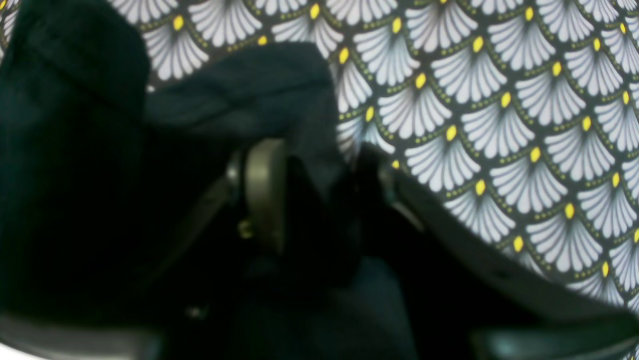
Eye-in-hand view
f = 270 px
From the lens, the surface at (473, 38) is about 164 mm away.
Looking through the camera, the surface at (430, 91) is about 167 mm away.
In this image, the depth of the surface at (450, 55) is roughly 166 mm.
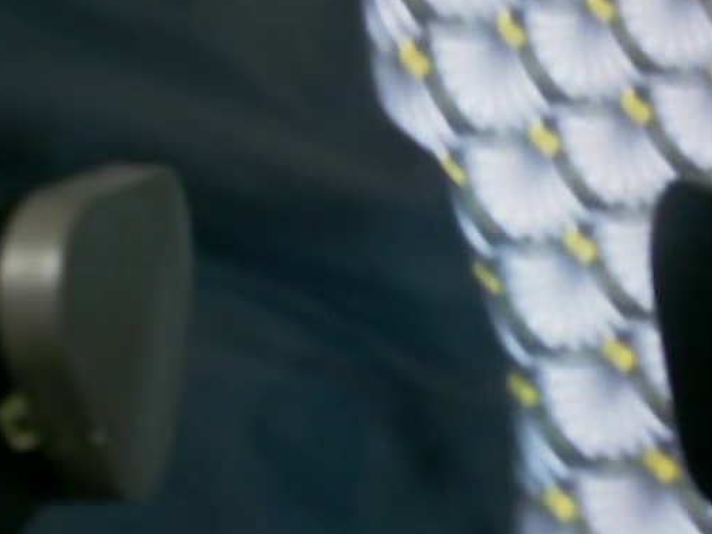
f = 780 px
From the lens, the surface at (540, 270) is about 190 mm away.
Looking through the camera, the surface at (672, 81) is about 199 mm away.
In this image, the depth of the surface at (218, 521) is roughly 168 mm.
